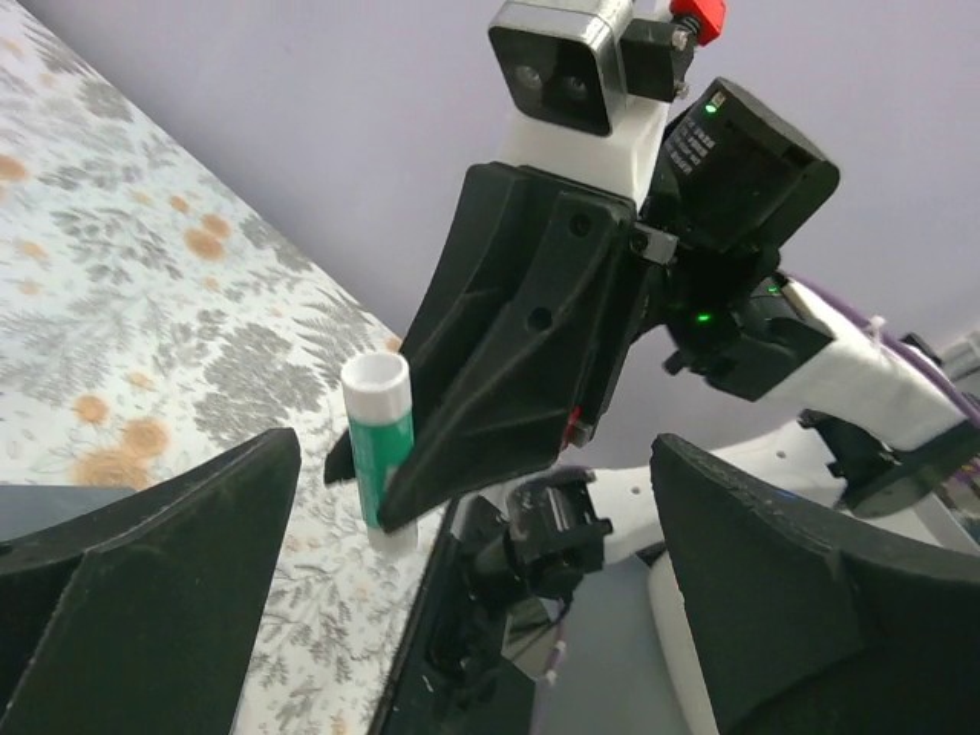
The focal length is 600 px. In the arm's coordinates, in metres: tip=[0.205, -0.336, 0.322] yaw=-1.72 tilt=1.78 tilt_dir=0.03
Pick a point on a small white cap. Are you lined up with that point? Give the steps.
Small white cap: at (395, 544)
Where the gripper would land, going straight down: below the picture
Error right in the picture ≈ 0.020 m
Error up in the picture ≈ 0.019 m
Picture right, in the arm's axes = (cos(yaw), sin(yaw)) = (cos(-1.72), sin(-1.72)) = (-0.149, -0.989)
Picture up, in the arm's axes = (-sin(yaw), cos(yaw)) = (0.989, -0.149)
Move = error right × picture right + error up × picture up = 0.020 × (-0.149, -0.989) + 0.019 × (0.989, -0.149) = (0.016, -0.023) m
Target = tip + move = (0.205, -0.336) + (0.016, -0.023) = (0.221, -0.359) m
Distance to move = √(0.016² + (-0.023)²) = 0.028 m
Lined up (within 0.02 m)? 0.028 ≥ 0.02, so no
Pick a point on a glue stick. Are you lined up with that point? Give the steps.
Glue stick: at (375, 382)
Where the gripper would land, going straight down: below the picture
Error right in the picture ≈ -0.023 m
Error up in the picture ≈ 0.022 m
Picture right, in the arm's axes = (cos(yaw), sin(yaw)) = (cos(-1.72), sin(-1.72)) = (-0.149, -0.989)
Picture up, in the arm's axes = (-sin(yaw), cos(yaw)) = (0.989, -0.149)
Move = error right × picture right + error up × picture up = -0.023 × (-0.149, -0.989) + 0.022 × (0.989, -0.149) = (0.025, 0.019) m
Target = tip + move = (0.205, -0.336) + (0.025, 0.019) = (0.230, -0.317) m
Distance to move = √(0.025² + 0.019²) = 0.031 m
Lined up (within 0.02 m)? 0.031 ≥ 0.02, so no
